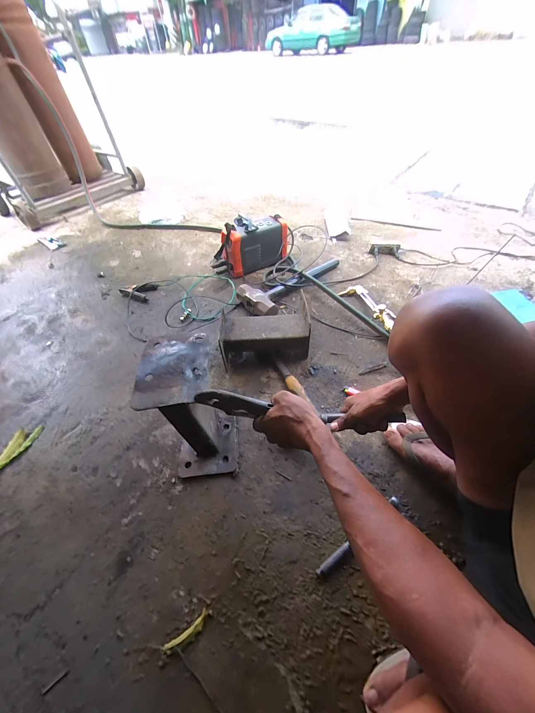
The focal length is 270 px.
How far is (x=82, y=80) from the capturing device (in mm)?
1237

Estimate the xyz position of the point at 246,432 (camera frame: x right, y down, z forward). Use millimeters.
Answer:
(-49, 180, 635)

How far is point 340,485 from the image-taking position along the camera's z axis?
30.7 centimetres

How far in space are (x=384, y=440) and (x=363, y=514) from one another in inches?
13.93

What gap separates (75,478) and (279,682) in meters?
0.520

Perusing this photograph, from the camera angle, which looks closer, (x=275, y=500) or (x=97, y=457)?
(x=275, y=500)

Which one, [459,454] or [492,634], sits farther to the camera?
[459,454]

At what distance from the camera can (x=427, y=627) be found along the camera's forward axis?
0.668 ft

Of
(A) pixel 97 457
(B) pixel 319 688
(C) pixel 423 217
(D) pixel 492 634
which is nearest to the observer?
(D) pixel 492 634

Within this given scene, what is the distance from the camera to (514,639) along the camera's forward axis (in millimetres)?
188

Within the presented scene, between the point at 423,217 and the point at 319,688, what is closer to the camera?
the point at 319,688

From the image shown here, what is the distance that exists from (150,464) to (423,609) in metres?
0.548

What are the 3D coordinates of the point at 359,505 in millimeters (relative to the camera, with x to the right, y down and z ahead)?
(98, 158, 286)

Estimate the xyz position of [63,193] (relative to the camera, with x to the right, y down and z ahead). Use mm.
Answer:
(-1057, -844, 1397)

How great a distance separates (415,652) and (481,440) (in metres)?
0.218

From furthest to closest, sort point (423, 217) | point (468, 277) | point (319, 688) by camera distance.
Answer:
point (423, 217), point (468, 277), point (319, 688)

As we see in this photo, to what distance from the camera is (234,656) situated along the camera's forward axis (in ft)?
1.329

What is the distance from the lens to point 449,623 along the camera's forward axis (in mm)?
200

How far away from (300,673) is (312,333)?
69.7 centimetres

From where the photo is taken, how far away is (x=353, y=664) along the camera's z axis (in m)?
0.392

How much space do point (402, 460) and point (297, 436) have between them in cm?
31.8

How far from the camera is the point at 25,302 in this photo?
0.981 m

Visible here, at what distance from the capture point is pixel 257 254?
997mm
